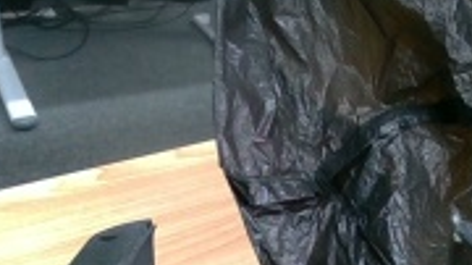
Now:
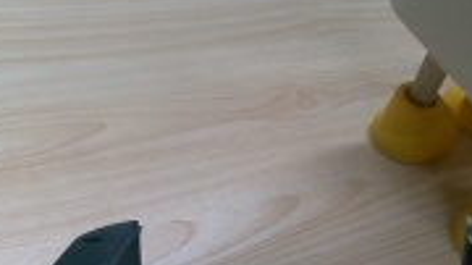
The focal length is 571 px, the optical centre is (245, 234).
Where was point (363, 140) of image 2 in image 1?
out of view
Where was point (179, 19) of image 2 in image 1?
[155, 248]
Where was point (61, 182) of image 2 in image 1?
out of view
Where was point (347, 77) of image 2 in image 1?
out of view
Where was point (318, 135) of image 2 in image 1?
out of view
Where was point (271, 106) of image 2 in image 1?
out of view
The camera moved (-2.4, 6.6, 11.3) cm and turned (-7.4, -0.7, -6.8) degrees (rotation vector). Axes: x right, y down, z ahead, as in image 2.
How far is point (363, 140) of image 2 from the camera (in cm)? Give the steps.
Match in image 1: out of view, so can't triangulate
Depth ≈ 28.5 cm
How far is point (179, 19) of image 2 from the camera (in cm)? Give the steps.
Match in image 1: (155, 248)
Lens distortion: small
Corrected for the turn = (155, 248) rotated by (7.4, 0.7, 6.8) degrees = (165, 164)
Disparity in y = 164 - 19 = 145 px
Pixels from centre = 164 - 234 = -70 px
Depth = (focal length × move down - pixels from centre × move ahead) / disparity = (571 × 6.6 - (-70) × 11.3) / 145 = (3768.6 - (-791)) / 145 = 4559.6 / 145 = 31.4 cm
